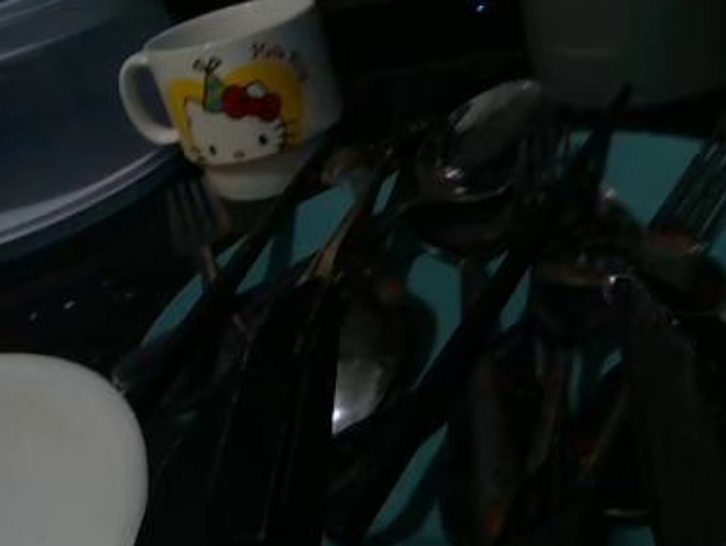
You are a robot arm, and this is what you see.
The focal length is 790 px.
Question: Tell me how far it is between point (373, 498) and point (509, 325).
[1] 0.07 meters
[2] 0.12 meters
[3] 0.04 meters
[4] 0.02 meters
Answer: [1] 0.07 meters

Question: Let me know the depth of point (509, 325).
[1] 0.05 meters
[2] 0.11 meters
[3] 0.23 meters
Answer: [3] 0.23 meters

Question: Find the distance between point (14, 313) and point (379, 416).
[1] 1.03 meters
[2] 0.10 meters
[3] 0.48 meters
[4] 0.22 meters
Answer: [4] 0.22 meters

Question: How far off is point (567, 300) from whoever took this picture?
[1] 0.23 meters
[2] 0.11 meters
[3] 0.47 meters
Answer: [1] 0.23 meters

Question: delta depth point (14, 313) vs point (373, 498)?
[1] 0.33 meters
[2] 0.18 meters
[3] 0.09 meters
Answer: [2] 0.18 meters

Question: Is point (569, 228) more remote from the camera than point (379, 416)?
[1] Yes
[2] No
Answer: [1] Yes

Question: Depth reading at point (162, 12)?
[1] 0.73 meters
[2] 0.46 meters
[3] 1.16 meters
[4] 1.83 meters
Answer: [2] 0.46 meters

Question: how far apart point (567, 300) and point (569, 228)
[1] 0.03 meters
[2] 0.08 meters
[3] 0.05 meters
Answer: [3] 0.05 meters

